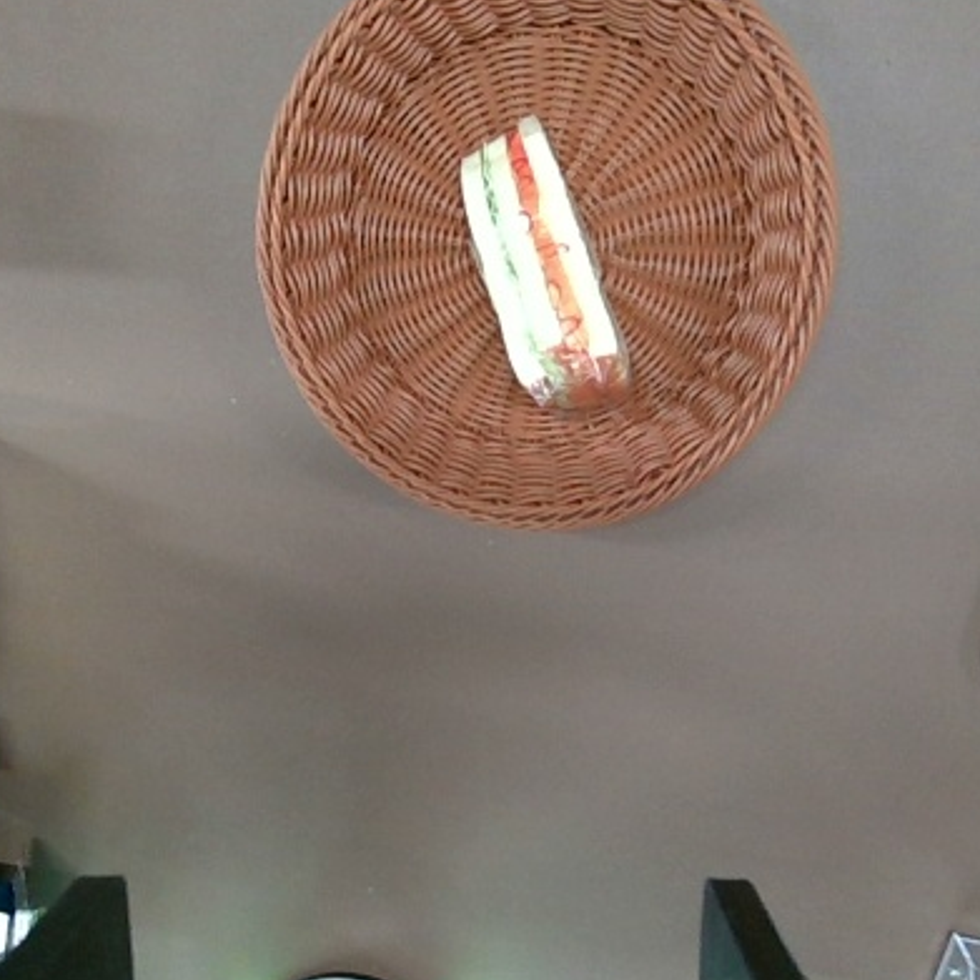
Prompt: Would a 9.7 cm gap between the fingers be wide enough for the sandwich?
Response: Yes

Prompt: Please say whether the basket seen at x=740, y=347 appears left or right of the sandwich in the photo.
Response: right

